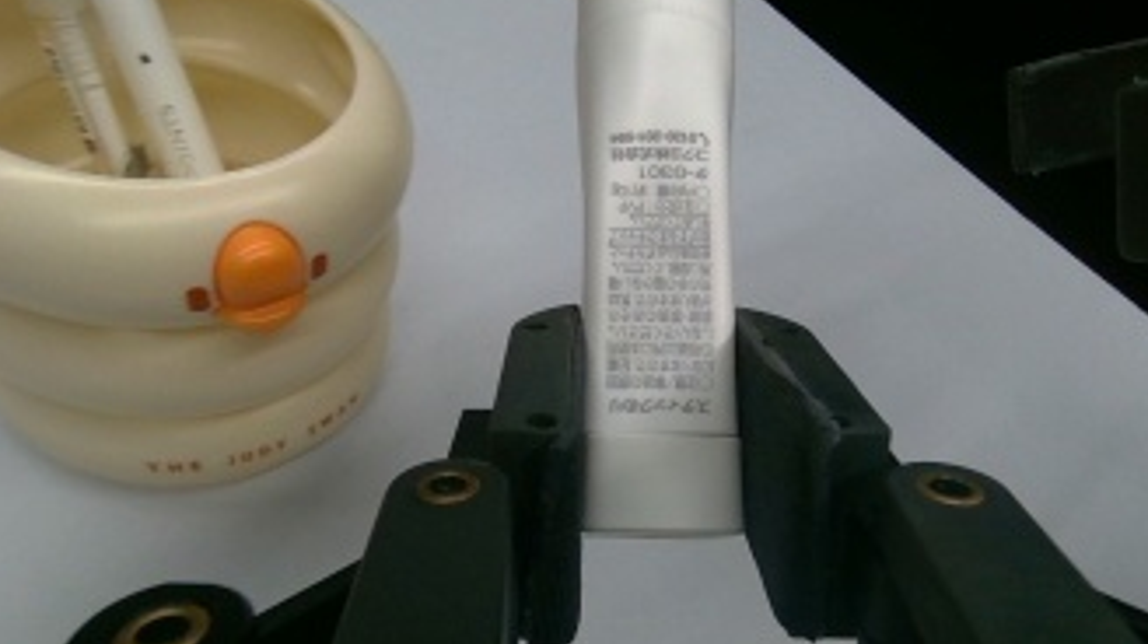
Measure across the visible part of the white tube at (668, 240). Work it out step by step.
Physical size ≈ 1.7 cm
Edges: (584, 241), (728, 240)
Size in the image = sqrt((728 - 584)^2 + (241 - 240)^2) = 144 px
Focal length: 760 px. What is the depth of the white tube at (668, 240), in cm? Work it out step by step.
Distance from the camera = focal length * physical size / size in the image = 760 * 1.7 / 144 = 9.0 cm
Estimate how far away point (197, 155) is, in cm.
17.3
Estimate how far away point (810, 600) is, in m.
0.071
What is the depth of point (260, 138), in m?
0.200
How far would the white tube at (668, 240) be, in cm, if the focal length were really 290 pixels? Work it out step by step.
Distance from the camera = focal length * physical size / size in the image = 290 * 1.7 / 144 = 3.4 cm
